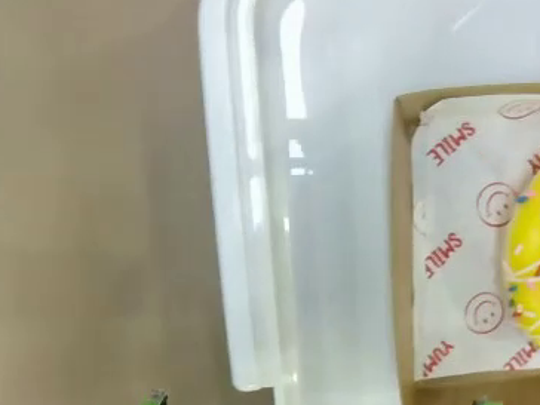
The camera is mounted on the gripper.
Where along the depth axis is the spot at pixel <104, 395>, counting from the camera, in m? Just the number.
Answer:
0.234
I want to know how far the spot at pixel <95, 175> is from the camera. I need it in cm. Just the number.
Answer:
22.0
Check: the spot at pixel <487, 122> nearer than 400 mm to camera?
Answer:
Yes.
